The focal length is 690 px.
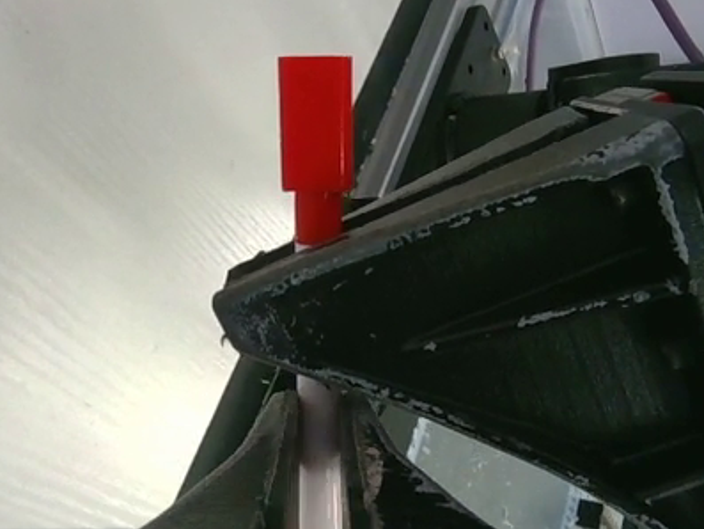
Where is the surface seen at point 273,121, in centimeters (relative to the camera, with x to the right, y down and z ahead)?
(-3.5, -6.4, 31.4)

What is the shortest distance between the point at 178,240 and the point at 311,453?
0.147m

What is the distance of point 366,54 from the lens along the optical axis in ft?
1.233

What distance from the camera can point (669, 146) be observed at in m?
0.103

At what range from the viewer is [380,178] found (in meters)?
0.387

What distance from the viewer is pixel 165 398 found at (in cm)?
26.4

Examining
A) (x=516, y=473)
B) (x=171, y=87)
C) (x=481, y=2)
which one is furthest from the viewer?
(x=516, y=473)

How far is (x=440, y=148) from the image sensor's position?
1.398 ft

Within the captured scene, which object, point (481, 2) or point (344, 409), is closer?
point (344, 409)

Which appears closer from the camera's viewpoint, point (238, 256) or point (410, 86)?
point (238, 256)

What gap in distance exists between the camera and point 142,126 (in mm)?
252

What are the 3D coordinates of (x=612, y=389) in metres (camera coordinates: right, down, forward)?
(0.046, 0.022, 0.122)

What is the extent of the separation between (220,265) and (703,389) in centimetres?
20.7

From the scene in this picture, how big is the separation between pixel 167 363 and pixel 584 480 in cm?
18.1

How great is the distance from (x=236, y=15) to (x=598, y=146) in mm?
220

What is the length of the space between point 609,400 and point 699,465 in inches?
0.73

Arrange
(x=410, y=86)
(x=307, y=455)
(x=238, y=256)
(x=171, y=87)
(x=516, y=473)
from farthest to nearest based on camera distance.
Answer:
(x=516, y=473), (x=410, y=86), (x=238, y=256), (x=171, y=87), (x=307, y=455)

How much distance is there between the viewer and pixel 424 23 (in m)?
0.432

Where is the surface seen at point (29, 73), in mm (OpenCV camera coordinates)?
(-100, -59, 214)

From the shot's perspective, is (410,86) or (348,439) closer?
(348,439)

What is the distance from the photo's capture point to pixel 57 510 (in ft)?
0.736

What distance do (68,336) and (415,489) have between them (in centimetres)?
17.3

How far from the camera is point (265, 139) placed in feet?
1.012
